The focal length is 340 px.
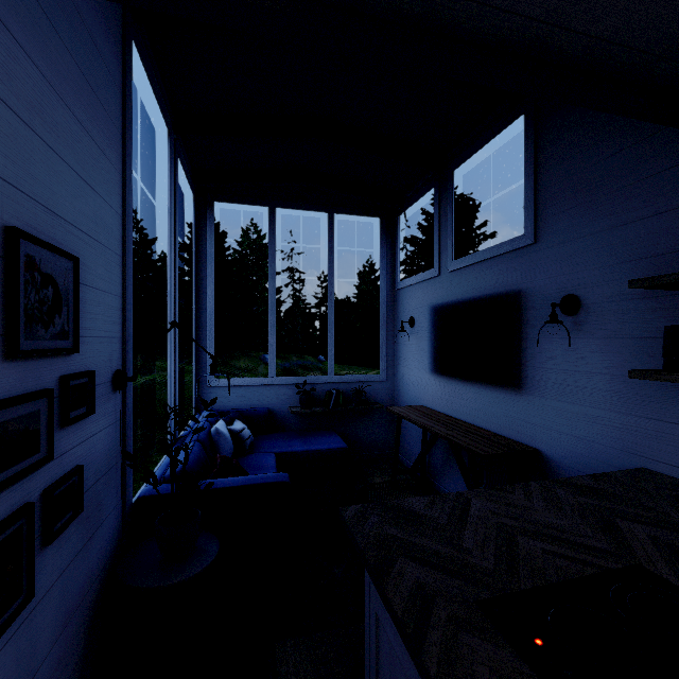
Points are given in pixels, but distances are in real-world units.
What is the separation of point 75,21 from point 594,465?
348cm

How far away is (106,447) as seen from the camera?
5.46 ft

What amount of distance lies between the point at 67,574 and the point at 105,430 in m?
0.58

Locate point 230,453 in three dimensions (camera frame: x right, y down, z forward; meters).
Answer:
(-1.06, 1.11, 3.31)

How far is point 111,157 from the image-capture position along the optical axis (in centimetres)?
173

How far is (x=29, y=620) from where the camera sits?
108 centimetres

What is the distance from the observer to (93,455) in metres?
1.53

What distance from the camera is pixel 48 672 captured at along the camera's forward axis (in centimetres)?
118

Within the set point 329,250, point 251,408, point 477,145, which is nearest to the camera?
point 477,145

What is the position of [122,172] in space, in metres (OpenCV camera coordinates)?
(-1.20, -0.92, 1.87)

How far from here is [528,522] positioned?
132 centimetres

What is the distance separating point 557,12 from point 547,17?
21mm

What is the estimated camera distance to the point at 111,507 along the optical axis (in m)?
1.73

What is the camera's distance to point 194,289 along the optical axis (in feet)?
13.9

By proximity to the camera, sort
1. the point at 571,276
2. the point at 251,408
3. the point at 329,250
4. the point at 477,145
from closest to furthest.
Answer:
the point at 571,276, the point at 477,145, the point at 251,408, the point at 329,250

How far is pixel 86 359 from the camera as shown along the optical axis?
146 centimetres

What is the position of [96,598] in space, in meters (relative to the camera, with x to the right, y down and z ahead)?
(-1.11, 1.18, 1.55)

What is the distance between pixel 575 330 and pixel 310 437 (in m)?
3.11

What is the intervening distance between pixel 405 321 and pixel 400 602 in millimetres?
3796

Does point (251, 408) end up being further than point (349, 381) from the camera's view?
No

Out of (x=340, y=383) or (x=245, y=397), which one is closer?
(x=245, y=397)

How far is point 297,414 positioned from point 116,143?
3642mm

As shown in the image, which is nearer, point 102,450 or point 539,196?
point 102,450
